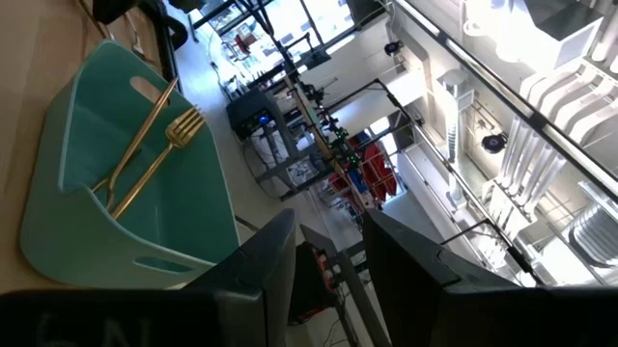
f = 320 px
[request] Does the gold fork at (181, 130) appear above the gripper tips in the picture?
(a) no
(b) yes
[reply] (b)
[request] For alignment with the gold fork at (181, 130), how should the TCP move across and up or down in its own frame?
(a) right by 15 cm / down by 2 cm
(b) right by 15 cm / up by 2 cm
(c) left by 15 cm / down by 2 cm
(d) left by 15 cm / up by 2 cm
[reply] (c)
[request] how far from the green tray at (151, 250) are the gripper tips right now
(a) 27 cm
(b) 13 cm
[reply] (b)
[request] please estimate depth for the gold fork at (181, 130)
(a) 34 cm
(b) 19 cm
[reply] (a)
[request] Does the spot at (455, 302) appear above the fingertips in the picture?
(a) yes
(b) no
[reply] (b)
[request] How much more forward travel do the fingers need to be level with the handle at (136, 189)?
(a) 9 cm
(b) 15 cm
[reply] (b)
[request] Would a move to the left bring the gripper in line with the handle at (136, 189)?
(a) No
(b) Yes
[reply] (b)
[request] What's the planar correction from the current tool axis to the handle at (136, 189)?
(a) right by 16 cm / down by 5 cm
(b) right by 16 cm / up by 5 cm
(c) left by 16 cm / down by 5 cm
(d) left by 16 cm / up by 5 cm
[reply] (c)
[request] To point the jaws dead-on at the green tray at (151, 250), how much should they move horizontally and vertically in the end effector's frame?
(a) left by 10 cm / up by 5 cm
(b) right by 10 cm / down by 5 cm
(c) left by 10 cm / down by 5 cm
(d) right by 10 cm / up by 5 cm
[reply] (c)
